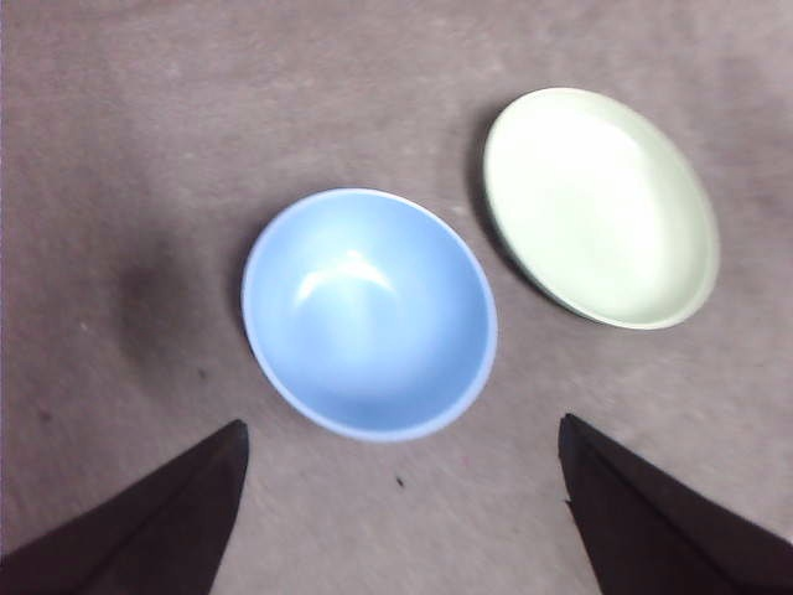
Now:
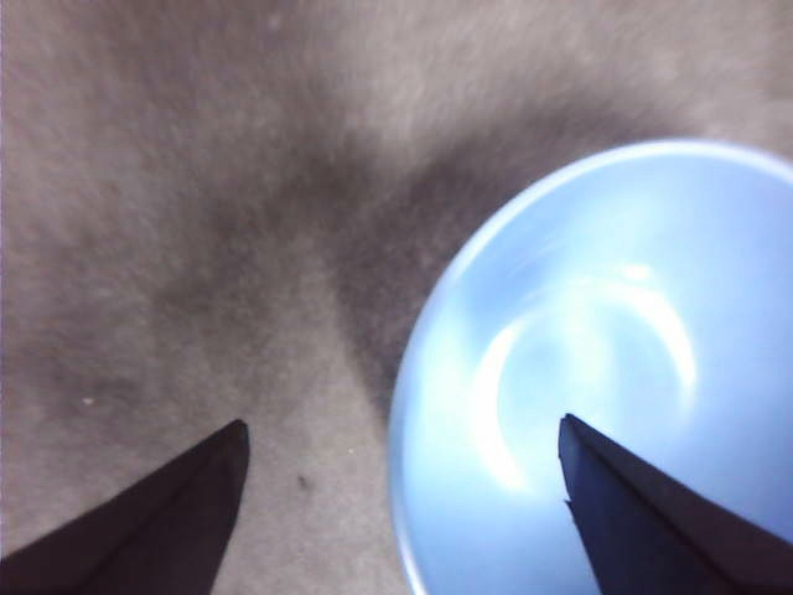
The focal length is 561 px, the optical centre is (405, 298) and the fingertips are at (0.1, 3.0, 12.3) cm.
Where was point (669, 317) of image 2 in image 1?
[382, 281]
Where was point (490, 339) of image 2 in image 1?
[292, 290]
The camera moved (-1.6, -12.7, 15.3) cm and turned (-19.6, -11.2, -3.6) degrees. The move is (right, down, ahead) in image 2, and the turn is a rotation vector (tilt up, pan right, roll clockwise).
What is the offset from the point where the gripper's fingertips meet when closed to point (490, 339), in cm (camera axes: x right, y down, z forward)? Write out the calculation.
Match in image 1: (292, 290)
Lens distortion: small
Without the rotation = (292, 290) rotated by (19.6, 11.2, 3.6) degrees = (407, 87)
Shift in y = 87 − 339 = -252 px
Pixels from centre = 87 − 298 = -211 px
Depth = (focal length × move down − pixels from centre × move ahead) / shift = (561 × (-12.7) − (-211) × 15.3) / (-252) = (-7124.7 − (-3228.3)) / (-252) = -3896.4 / (-252) = 15.5 cm
Right of the camera = (x − centre x) × depth / focal length = (490 − 405) × 15.5 / 561 = 2.3 cm
Down from the camera = (y − centre y) × depth / focal length = (339 − 298) × 15.5 / 561 = 1.1 cm
Offset = (right, down, depth) − fingertips = (2.3, 1.1, 15.5) − (0.1, 3.0, 12.3) = (2.2, -1.9, 3.2) cm
Between the fingers? no
